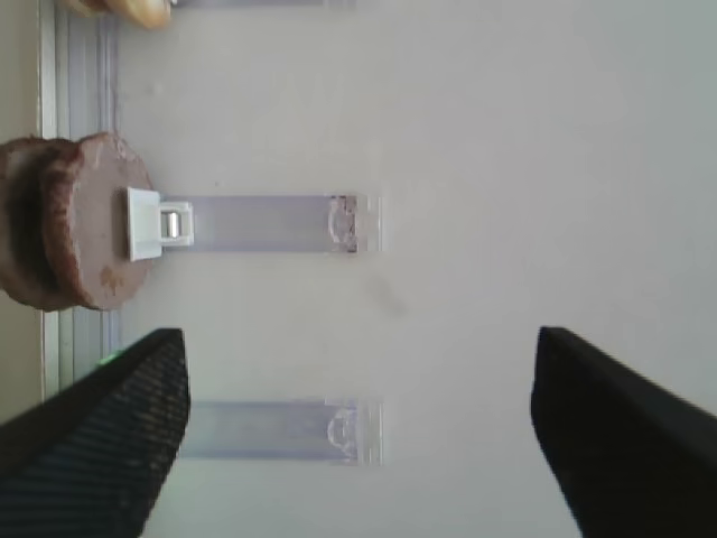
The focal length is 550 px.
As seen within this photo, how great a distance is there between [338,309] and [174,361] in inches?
8.82

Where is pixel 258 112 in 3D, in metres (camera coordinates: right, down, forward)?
(-0.063, -0.084, 0.334)

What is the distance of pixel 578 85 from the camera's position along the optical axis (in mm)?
320

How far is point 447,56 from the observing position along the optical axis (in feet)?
1.064

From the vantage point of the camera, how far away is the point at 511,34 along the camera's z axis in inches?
12.65

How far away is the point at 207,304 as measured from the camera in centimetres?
34.2

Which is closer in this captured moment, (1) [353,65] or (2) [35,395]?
(1) [353,65]

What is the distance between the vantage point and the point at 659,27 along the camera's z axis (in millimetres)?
315

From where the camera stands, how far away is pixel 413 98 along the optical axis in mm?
327

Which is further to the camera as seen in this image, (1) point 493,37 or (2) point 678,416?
(1) point 493,37

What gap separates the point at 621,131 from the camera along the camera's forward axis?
31.9cm

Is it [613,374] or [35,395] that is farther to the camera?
[35,395]

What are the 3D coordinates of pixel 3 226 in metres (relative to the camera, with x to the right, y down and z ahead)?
(-0.165, -0.011, 0.254)

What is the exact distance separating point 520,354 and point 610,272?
0.233 ft

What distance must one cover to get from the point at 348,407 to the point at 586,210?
0.608ft

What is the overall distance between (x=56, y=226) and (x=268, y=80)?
0.150m

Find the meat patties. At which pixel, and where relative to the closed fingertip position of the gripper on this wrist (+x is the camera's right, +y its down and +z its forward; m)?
[78,224], offset (-0.130, -0.037, 0.132)

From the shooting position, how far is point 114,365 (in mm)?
99
